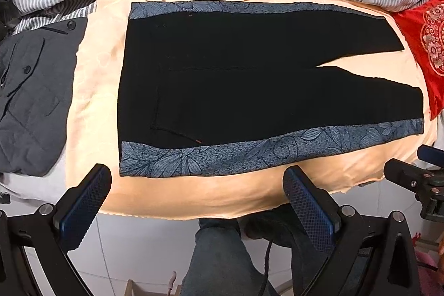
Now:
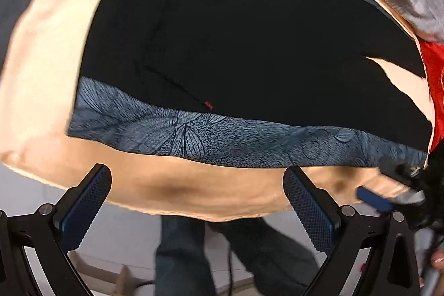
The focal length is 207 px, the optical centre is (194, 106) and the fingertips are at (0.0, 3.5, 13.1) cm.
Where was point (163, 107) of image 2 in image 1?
[172, 148]
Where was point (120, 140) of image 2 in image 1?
[151, 172]
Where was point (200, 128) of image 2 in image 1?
[195, 156]
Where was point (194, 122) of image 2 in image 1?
[191, 153]
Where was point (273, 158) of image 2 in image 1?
[251, 164]
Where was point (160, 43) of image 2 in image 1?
[162, 112]
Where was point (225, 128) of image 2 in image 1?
[210, 152]
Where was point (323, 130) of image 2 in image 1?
[287, 136]
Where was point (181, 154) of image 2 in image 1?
[188, 173]
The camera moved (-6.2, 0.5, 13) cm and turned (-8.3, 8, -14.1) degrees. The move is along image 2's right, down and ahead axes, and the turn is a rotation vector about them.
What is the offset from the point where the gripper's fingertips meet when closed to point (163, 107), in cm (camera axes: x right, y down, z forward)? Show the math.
In image 1: (172, 148)
Lens distortion: too large to triangulate
Depth ≈ 19.1 cm
Right of the camera = (x - centre x) * depth / focal length = (163 - 194) * 19.1 / 207 = -2.9 cm
Down from the camera = (y - centre y) * depth / focal length = (107 - 106) * 19.1 / 207 = 0.1 cm
From the fingertips = (right, down, depth) - fingertips = (-2.9, 0.1, 19.1) - (0.0, 3.5, 13.1) = (-2.9, -3.4, 6.0) cm
Between the fingers? no
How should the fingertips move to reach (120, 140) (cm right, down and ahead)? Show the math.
In image 1: (151, 172)
Lens distortion: too large to triangulate
Depth ≈ 18.2 cm
Right of the camera ≈ -6.9 cm
Down from the camera ≈ 3.2 cm
From the fingertips = (right, down, depth) - fingertips = (-6.9, 3.2, 18.2) - (0.0, 3.5, 13.1) = (-6.9, -0.3, 5.1) cm
Between the fingers? no
